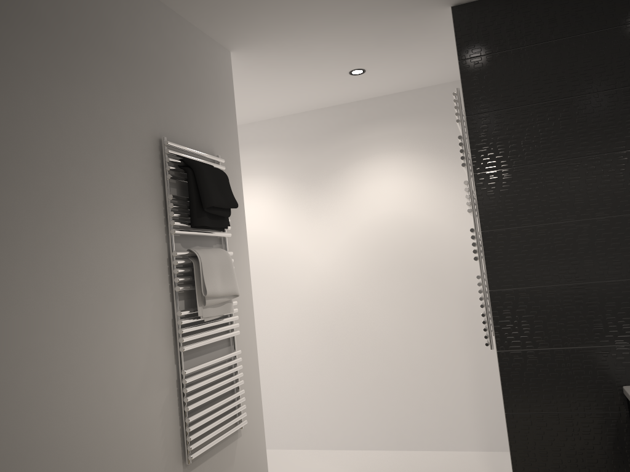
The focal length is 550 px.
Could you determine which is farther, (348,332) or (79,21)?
(348,332)

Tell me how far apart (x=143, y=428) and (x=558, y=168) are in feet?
6.71

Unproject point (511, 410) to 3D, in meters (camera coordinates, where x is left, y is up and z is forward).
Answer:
(-0.90, -0.88, 2.49)

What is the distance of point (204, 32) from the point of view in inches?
107

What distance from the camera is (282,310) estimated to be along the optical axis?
4.17 meters

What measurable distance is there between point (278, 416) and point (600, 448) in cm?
238

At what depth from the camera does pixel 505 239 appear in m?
2.54

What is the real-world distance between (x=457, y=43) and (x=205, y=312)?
175 centimetres

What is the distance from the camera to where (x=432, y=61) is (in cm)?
341

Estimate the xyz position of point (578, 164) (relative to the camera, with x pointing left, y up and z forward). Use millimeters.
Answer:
(-1186, 242, 2458)

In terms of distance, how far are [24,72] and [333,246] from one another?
2.72 metres

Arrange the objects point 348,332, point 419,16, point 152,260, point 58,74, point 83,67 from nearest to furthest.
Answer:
point 58,74, point 83,67, point 152,260, point 419,16, point 348,332

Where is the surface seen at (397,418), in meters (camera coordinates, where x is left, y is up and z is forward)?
(-0.58, -1.41, 3.84)

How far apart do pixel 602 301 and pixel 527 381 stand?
48 cm

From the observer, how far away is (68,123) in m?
1.76

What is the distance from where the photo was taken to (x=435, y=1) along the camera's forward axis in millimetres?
2630

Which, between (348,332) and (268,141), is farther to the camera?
(268,141)

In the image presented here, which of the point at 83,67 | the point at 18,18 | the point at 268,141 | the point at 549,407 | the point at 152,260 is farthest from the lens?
the point at 268,141

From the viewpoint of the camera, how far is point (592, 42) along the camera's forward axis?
2.47 metres

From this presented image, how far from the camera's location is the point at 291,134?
167 inches

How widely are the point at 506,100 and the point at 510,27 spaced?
349 mm

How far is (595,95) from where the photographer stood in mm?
2450
